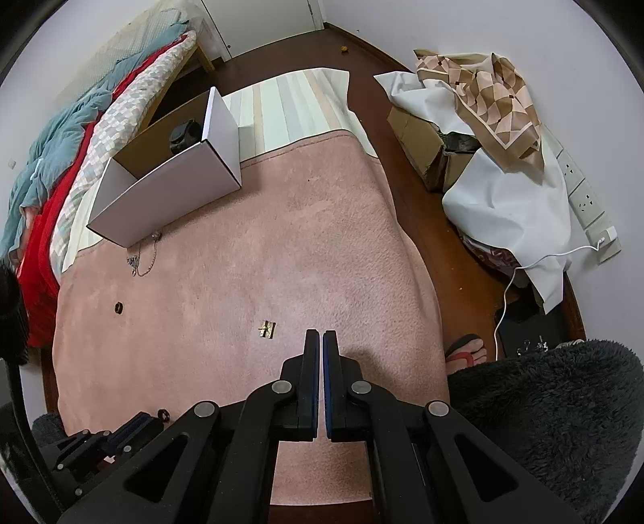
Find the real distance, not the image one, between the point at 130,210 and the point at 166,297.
about 9.8 centimetres

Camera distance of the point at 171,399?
about 16.8 centimetres

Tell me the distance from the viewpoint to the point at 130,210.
about 18.9 centimetres

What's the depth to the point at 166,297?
about 20.1 centimetres

